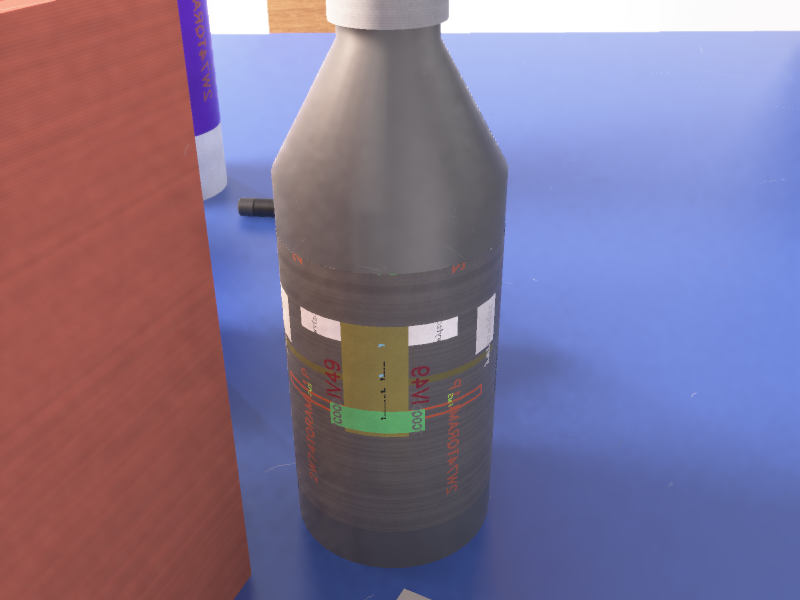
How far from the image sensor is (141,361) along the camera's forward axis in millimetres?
182

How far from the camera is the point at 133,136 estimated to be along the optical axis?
16.7 centimetres

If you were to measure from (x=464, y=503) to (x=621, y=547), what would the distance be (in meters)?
0.052

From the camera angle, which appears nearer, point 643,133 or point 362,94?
point 362,94

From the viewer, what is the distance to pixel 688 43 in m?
0.875

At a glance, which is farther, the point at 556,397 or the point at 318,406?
the point at 556,397

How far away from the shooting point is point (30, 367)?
0.152 metres

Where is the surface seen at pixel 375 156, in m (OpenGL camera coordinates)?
(-0.006, 0.034, -0.197)

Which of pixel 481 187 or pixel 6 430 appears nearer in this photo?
pixel 6 430

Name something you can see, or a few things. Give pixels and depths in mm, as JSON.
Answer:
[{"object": "bottle", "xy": [391, 289], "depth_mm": 207}]

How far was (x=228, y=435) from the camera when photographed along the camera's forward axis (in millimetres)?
224

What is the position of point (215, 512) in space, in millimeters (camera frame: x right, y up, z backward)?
(-49, -57, -225)

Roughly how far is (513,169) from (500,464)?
29.7cm

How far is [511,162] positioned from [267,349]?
267 mm

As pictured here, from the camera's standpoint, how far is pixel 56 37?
0.471 feet

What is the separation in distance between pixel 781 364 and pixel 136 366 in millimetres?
274

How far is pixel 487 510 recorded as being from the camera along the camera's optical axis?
274mm

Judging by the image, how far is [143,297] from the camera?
0.179m
